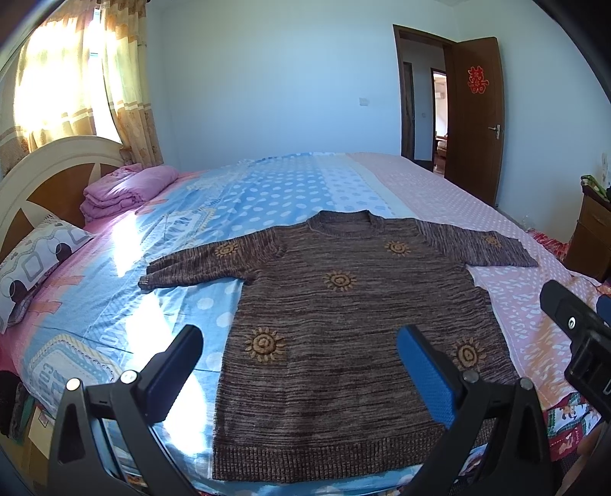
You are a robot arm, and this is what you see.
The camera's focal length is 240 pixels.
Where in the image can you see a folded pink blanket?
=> 122,191
